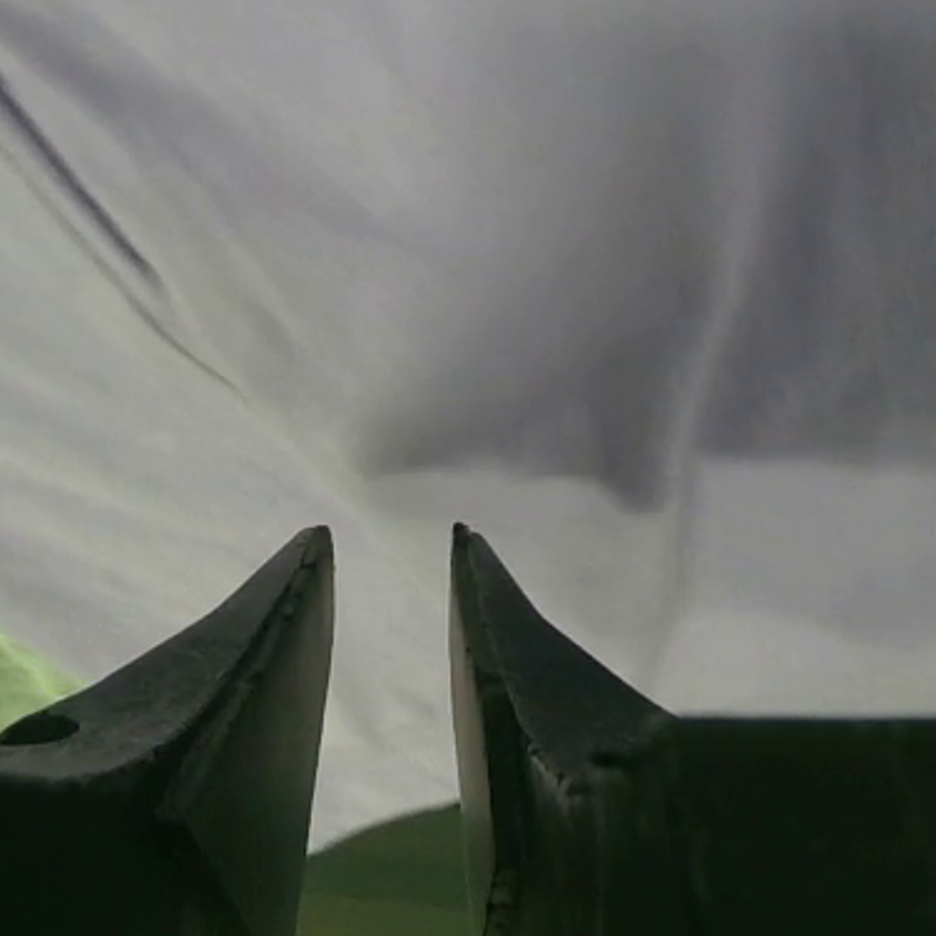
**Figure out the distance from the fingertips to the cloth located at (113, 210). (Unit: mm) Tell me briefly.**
Distance is 67 millimetres.

